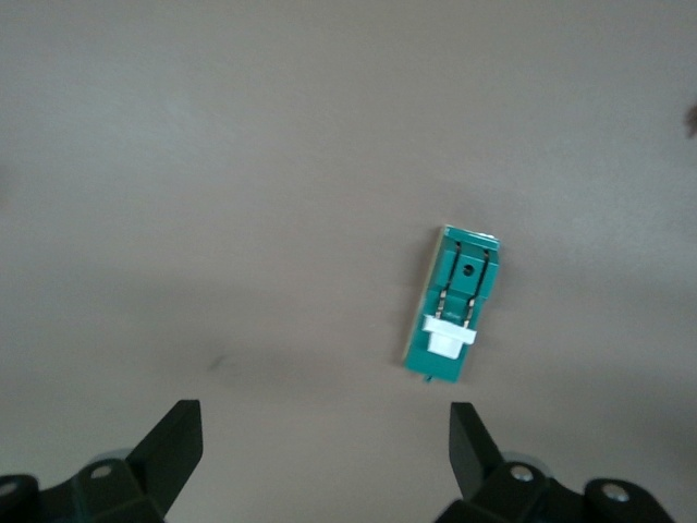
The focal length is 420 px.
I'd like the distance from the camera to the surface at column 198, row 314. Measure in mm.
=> 378
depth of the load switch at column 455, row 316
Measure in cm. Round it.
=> 32
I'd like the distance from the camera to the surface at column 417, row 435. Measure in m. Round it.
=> 0.37
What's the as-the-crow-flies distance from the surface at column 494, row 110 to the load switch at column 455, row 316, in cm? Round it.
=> 17
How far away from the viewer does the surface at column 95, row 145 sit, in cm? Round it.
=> 38
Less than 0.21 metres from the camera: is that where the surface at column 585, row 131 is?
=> no
